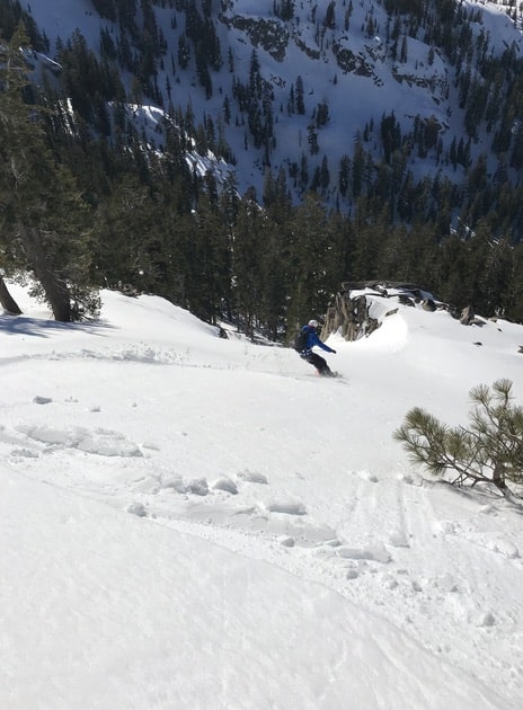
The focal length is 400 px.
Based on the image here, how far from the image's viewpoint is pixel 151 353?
432 inches

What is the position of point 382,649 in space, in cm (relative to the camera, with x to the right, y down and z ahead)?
(77, 187, 251)

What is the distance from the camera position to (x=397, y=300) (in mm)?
24625

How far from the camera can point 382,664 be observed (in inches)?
95.0

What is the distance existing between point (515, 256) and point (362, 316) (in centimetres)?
3978

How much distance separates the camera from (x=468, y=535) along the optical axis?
412cm

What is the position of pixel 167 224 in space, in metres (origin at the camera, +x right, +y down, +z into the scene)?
(-12.05, -16.66, 50.75)

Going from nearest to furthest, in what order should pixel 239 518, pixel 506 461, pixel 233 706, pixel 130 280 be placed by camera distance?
pixel 233 706 → pixel 239 518 → pixel 506 461 → pixel 130 280

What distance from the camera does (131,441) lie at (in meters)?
5.14

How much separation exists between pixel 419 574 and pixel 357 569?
56cm

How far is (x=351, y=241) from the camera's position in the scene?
59781 mm

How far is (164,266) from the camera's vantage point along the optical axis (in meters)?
52.7

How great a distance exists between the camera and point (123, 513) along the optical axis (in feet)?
11.1

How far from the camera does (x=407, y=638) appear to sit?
2.63 m

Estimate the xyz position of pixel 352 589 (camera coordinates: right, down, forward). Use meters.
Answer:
(0.69, 1.78, 3.01)

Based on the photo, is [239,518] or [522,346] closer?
[239,518]

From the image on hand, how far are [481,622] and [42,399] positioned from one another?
6.12m

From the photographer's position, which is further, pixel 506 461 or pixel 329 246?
pixel 329 246

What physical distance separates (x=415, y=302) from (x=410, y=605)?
2334 cm

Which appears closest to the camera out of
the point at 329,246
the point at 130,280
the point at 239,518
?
the point at 239,518

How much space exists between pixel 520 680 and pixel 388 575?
98 cm

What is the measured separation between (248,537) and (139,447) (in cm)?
205

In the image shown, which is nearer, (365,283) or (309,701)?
(309,701)
